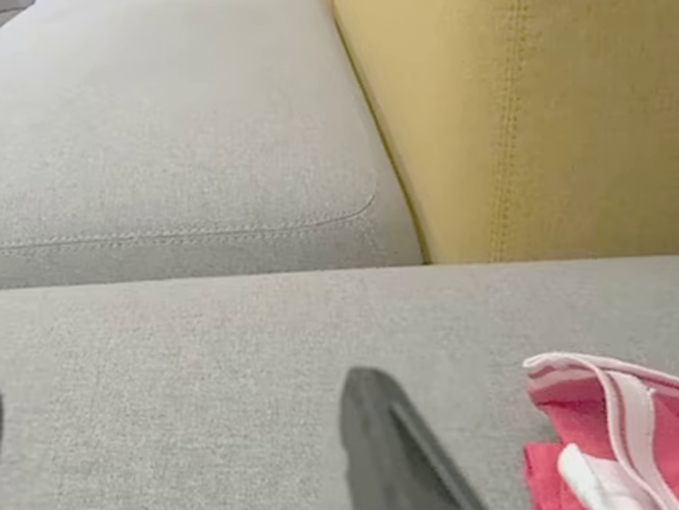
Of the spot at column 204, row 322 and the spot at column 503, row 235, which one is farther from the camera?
The farther one is the spot at column 503, row 235.
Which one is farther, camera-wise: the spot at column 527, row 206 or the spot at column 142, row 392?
Looks like the spot at column 527, row 206.
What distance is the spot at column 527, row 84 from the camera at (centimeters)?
The camera is 56.2 cm from the spot at column 527, row 84.
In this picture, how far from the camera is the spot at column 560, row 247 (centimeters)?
It's roughly 60.1 cm from the lens.
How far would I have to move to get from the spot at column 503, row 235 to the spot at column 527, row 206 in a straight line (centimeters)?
That's roughly 2.7 cm.
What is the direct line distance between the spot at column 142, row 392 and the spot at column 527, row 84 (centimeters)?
Best guess: 33.0 cm.
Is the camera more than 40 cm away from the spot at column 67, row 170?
yes
